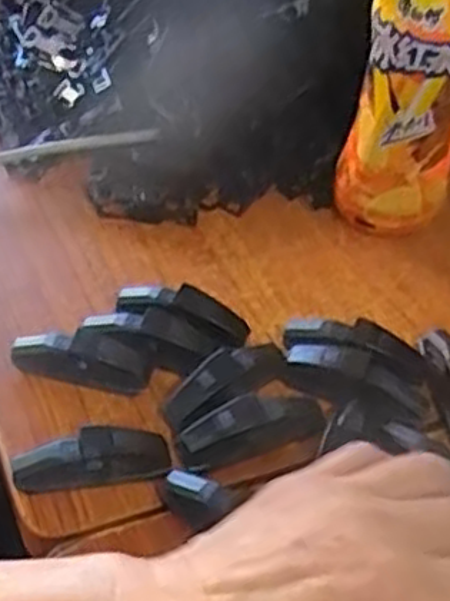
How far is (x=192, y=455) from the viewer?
40.6 centimetres

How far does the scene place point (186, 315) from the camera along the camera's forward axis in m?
0.47

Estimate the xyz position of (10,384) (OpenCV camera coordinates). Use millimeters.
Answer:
(-113, 44, 442)

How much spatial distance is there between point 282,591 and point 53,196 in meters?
0.35

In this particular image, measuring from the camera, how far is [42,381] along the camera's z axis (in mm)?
445

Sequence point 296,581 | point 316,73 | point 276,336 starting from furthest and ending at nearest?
1. point 316,73
2. point 276,336
3. point 296,581

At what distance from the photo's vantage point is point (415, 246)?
1.788 feet

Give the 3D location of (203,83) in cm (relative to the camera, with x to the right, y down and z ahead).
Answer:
(-1.6, -14.3, 58.5)

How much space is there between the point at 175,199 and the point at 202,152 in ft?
0.13

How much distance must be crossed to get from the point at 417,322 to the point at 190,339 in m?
0.13

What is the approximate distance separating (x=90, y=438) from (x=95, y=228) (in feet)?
0.58

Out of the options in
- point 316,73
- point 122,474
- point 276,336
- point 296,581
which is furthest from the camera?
point 316,73

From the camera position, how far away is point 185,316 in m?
0.47

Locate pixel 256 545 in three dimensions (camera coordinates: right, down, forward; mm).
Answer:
(10, 80, 283)

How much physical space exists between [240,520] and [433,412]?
0.18 meters

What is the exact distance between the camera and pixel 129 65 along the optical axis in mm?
596

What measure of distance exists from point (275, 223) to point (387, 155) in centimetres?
8.1

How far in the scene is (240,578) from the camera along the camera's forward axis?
0.27m

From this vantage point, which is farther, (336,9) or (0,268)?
(336,9)

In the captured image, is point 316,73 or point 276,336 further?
point 316,73

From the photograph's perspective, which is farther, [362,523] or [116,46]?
[116,46]

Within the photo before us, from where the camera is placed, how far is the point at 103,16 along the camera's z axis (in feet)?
2.03

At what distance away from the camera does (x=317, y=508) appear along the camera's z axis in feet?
0.94
